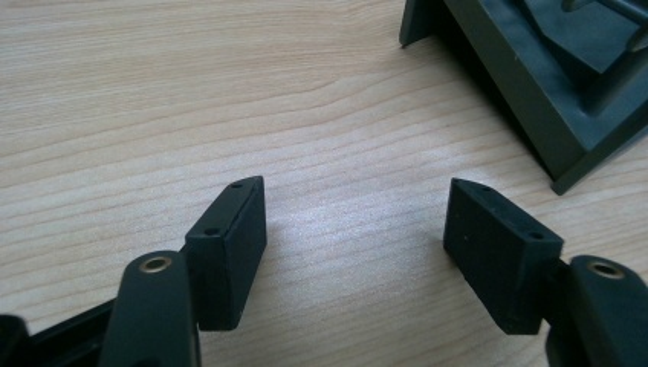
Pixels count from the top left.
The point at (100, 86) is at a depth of 14.2 cm.
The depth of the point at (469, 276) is 8.2 cm.
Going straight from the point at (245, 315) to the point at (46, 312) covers 5.8 cm.
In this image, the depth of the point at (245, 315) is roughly 9.7 cm.
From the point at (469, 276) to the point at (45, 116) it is 16.5 cm.
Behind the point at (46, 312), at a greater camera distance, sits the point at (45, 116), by 3.7 cm.
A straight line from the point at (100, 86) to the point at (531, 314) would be 17.2 cm long.
